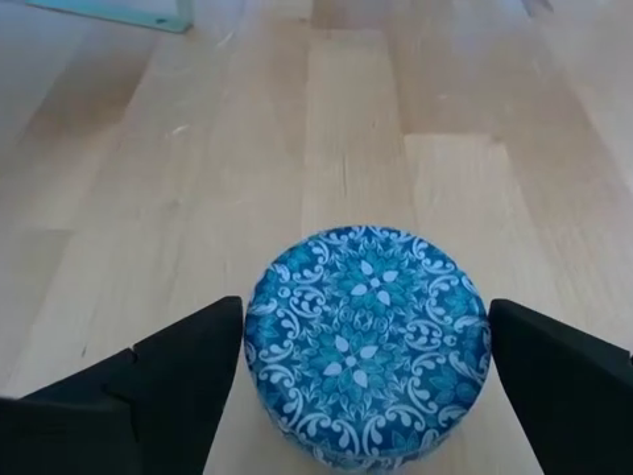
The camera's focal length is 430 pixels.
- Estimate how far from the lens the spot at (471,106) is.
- Approx. 0.23 m.
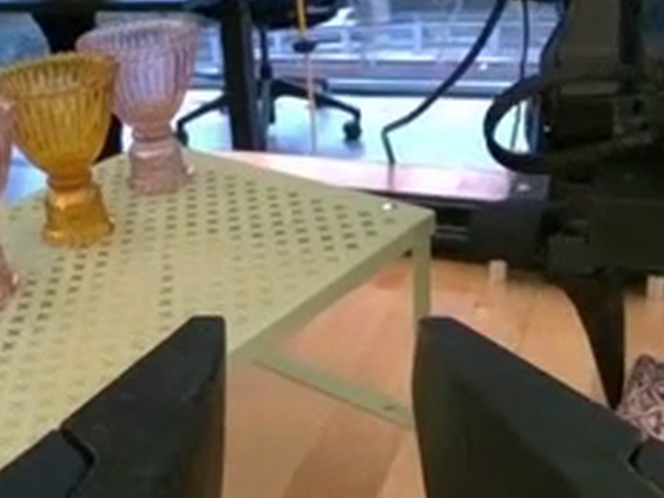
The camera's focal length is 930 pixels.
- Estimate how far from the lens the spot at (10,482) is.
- Approx. 0.06 m.
